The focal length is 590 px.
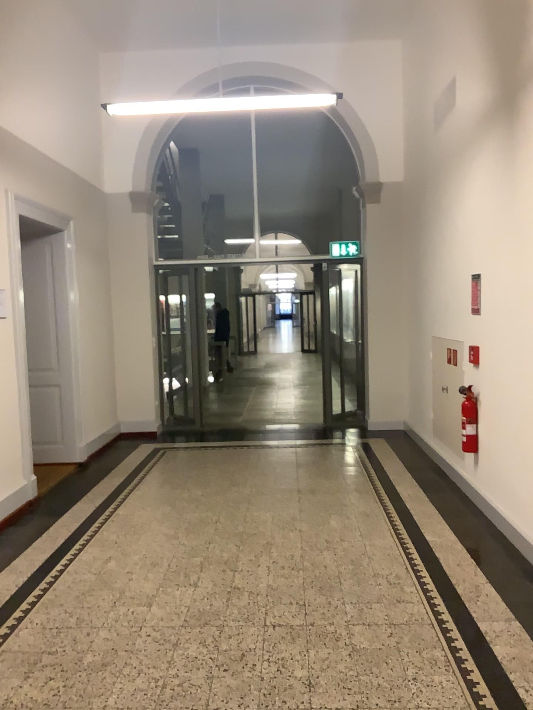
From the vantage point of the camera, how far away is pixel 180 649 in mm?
2676

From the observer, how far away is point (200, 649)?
105 inches

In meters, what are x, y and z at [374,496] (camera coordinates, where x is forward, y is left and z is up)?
(4.68, -0.86, -1.18)

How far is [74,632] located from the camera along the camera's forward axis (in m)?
2.82

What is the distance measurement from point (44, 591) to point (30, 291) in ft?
8.57

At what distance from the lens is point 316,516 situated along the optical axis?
430cm

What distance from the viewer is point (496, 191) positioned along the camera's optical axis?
13.0 ft

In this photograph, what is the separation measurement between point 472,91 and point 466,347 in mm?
1846

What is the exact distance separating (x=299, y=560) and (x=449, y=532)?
1075 millimetres

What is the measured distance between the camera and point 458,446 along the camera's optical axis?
4785 mm

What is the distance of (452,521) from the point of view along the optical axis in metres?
4.10

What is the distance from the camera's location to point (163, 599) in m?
3.12

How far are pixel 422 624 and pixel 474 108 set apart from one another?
133 inches

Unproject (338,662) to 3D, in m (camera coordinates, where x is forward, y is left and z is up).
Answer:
(2.54, -0.31, -1.35)

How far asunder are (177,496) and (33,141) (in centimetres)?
310

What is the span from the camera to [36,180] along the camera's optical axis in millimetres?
4883

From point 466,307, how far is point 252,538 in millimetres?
2347

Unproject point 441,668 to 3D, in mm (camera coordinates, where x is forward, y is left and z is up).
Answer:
(2475, -735, -1342)
